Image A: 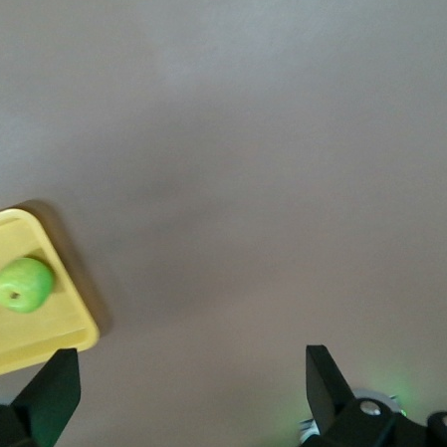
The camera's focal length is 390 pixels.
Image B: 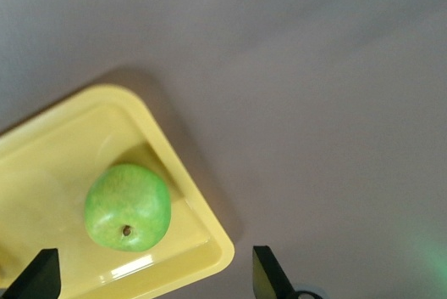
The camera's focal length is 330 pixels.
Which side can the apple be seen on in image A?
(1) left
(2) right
1

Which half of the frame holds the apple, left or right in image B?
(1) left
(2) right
1

